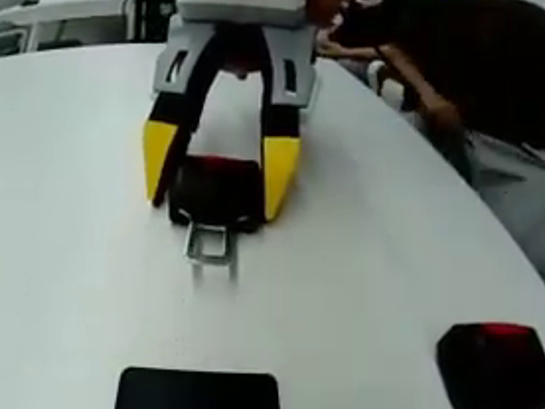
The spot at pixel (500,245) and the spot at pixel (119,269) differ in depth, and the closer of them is the spot at pixel (119,269).
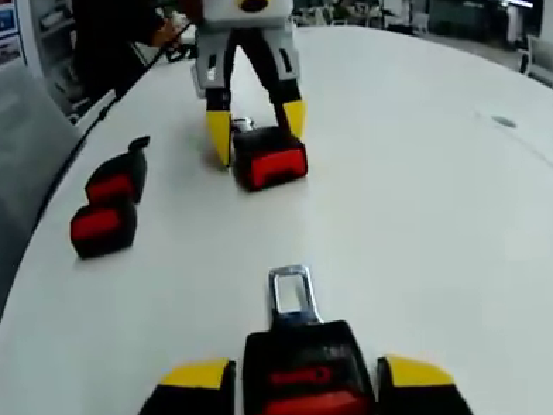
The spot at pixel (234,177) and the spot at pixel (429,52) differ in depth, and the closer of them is the spot at pixel (234,177).
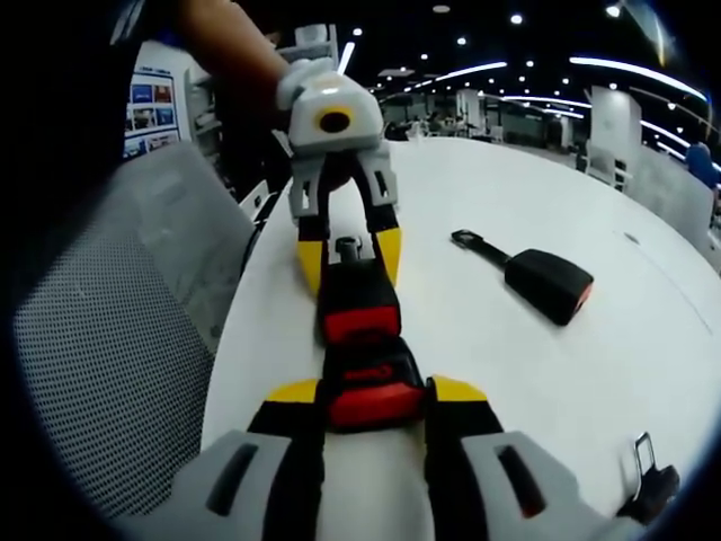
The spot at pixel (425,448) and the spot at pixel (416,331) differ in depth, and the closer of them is the spot at pixel (425,448).
